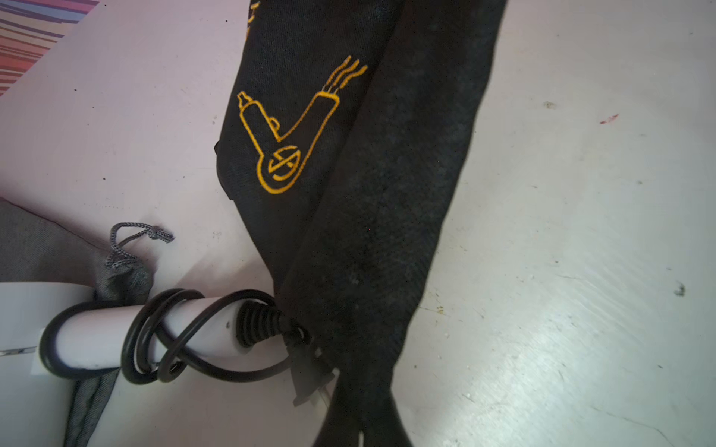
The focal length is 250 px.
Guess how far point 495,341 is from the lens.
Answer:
Approximately 14.3 cm.
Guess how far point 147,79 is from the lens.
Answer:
Approximately 26.8 cm.
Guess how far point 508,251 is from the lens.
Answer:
Approximately 15.4 cm.
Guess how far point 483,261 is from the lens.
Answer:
Approximately 15.5 cm.
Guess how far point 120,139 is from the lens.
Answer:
Approximately 25.1 cm.
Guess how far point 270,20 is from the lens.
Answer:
Approximately 15.7 cm.
